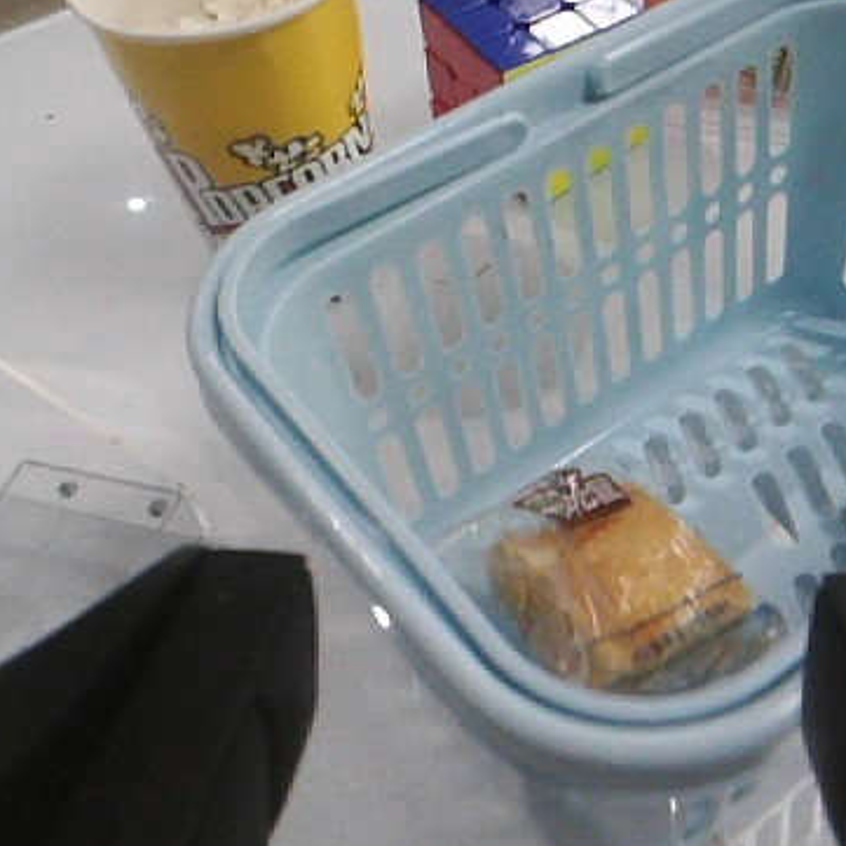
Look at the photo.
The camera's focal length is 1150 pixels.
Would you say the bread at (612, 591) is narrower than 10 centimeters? Yes
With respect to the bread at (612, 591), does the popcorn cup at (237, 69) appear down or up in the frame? Up
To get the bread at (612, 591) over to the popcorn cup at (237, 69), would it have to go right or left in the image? Left
